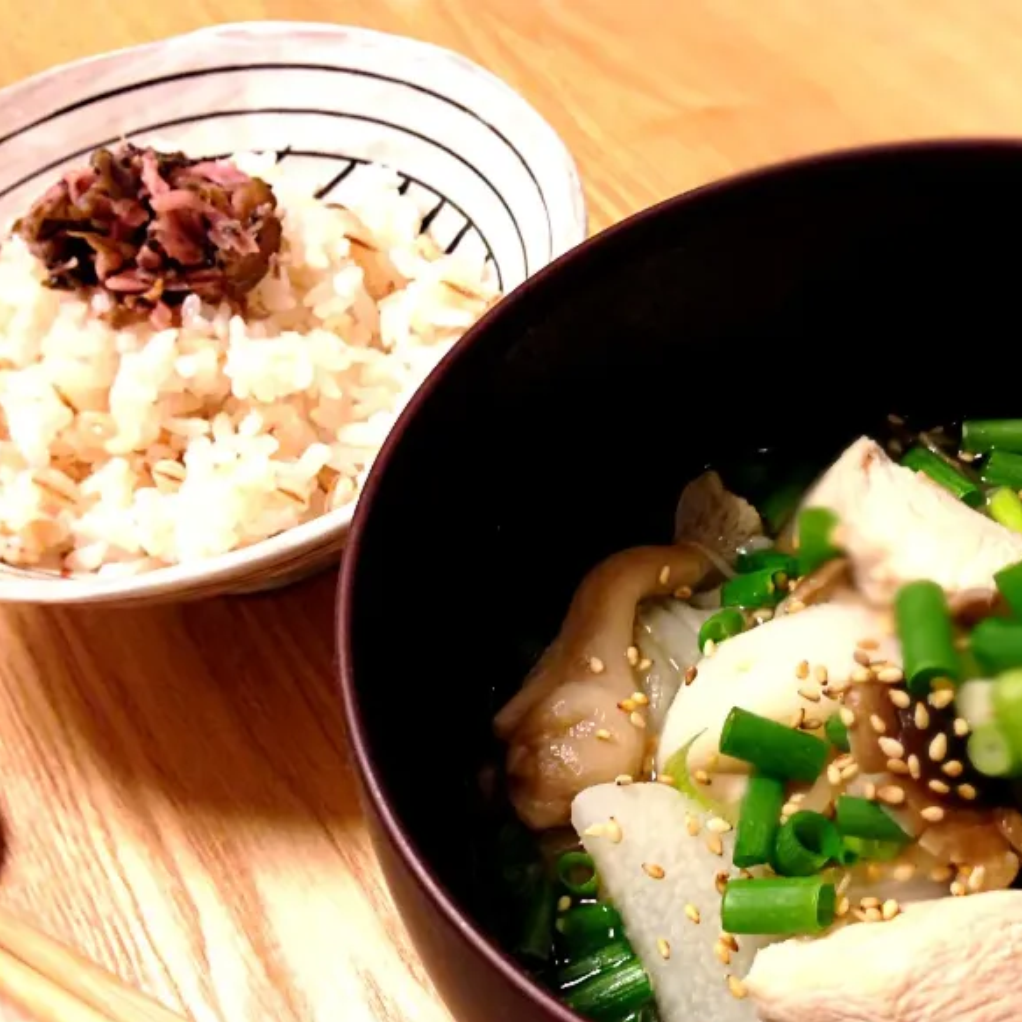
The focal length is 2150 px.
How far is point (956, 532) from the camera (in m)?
0.26
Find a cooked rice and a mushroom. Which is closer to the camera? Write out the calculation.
Cooked rice: pixel (184, 391), depth ≈ 33.4 cm
Mushroom: pixel (589, 688), depth ≈ 27.8 cm
Comparison: 27.8 < 33.4
Closer: mushroom
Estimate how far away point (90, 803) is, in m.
0.31
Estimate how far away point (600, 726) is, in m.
0.27
